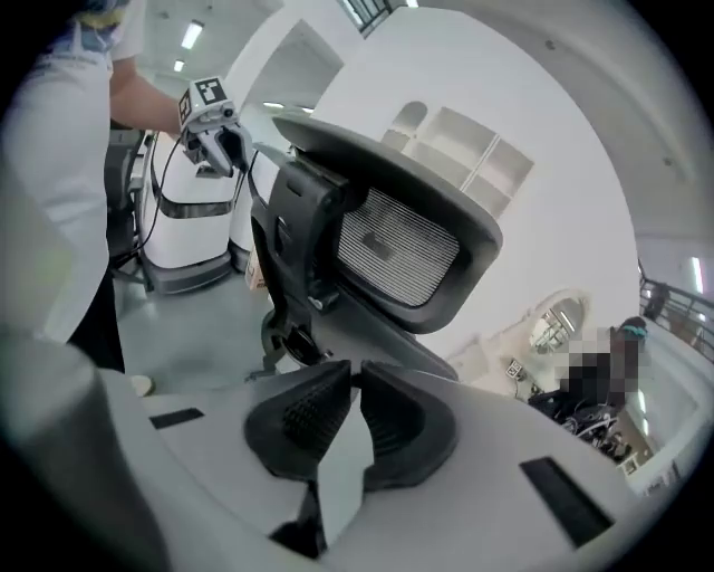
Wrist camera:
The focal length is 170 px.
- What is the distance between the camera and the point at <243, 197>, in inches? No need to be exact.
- That's 42 inches.
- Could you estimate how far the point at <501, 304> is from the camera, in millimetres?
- Close to 1043 millimetres.
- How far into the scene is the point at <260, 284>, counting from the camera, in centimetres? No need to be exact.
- About 128 centimetres from the camera.
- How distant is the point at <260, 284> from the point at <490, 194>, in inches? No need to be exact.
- The distance is about 71 inches.
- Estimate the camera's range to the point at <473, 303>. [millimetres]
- Around 1116 millimetres.
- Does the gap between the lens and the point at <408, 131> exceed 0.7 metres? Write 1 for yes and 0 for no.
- 1
